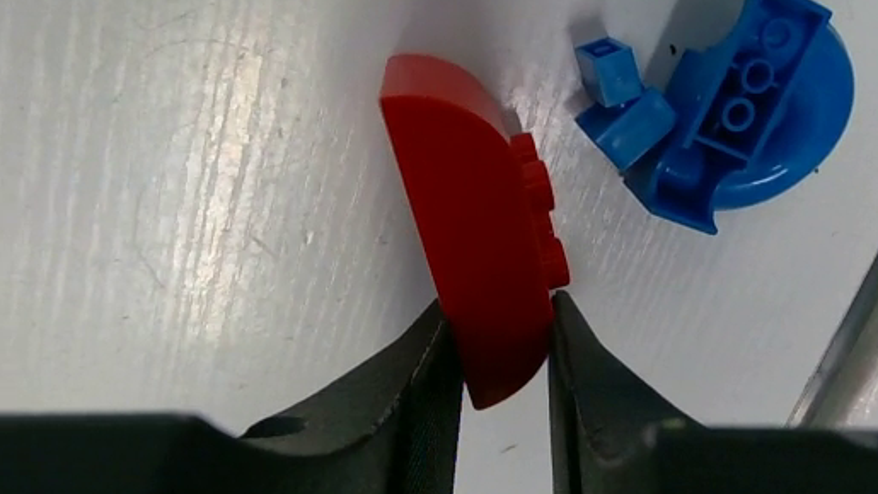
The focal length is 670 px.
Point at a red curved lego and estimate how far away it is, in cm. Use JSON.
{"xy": [479, 195], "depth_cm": 11.2}
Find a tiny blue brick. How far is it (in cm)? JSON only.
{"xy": [609, 67], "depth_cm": 12.5}
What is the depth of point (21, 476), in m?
0.032
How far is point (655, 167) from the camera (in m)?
0.135
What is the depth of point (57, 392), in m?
0.147
